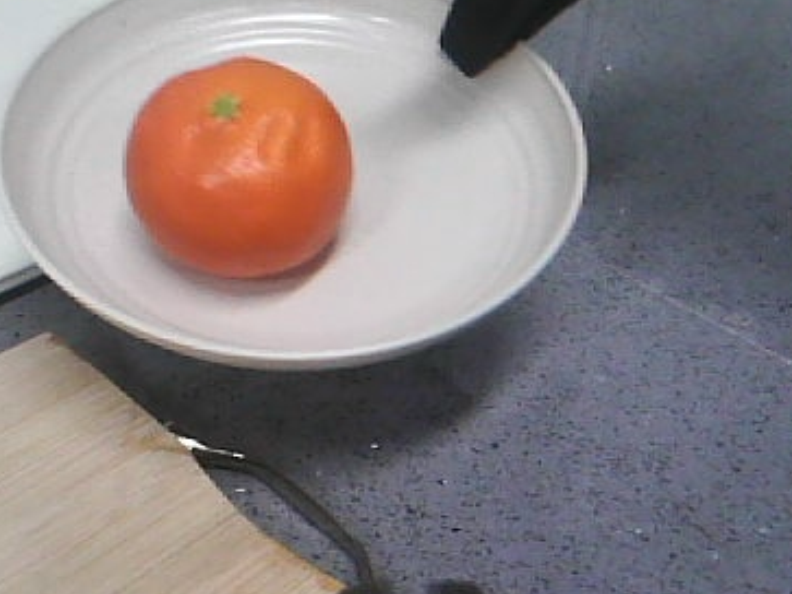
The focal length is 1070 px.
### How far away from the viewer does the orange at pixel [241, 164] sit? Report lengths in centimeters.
32.9 cm

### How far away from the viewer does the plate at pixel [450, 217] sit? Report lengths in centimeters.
38.5 cm

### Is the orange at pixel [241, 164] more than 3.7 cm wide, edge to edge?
yes

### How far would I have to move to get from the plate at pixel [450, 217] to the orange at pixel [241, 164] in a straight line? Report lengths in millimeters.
87 mm

